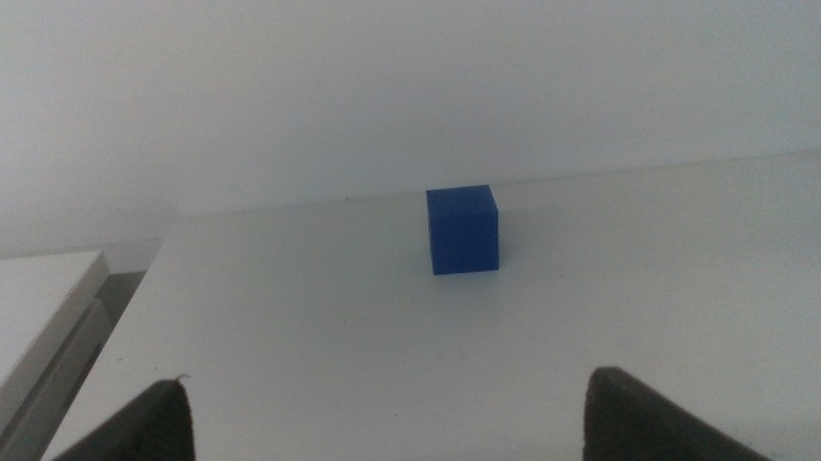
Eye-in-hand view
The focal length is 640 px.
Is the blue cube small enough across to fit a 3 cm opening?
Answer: No
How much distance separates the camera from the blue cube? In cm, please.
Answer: 49.1
